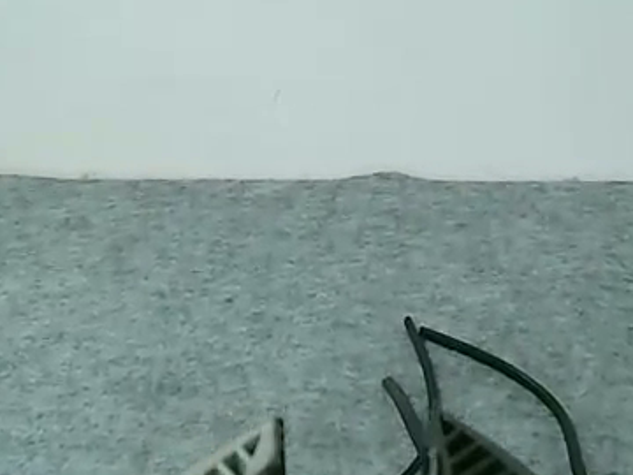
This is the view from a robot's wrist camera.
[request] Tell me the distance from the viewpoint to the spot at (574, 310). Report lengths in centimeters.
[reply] Approximately 34.4 centimeters.
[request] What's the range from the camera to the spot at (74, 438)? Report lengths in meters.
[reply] I'd estimate 0.312 meters.
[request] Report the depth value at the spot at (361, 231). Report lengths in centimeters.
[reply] That's 42.6 centimeters.
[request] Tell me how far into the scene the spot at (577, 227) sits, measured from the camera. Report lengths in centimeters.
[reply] Depth: 40.3 centimeters.
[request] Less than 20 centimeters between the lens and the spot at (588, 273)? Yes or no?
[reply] No
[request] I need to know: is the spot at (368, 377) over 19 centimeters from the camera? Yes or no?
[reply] Yes
